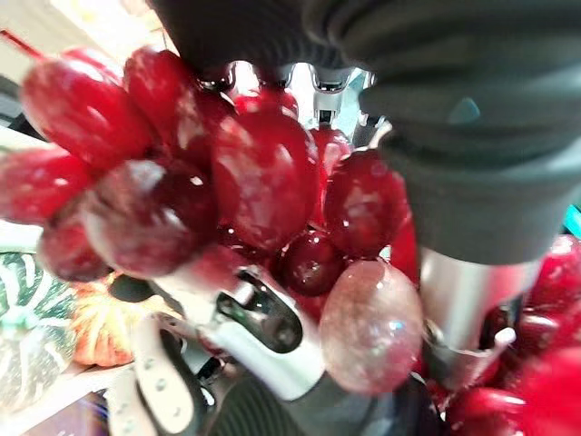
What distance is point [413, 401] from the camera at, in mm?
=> 88 mm
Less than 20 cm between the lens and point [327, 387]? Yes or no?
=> Yes
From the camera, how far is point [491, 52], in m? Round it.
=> 0.04 m
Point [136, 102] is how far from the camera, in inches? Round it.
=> 3 in
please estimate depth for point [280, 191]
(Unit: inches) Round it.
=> 3 in
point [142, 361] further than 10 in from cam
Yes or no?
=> No
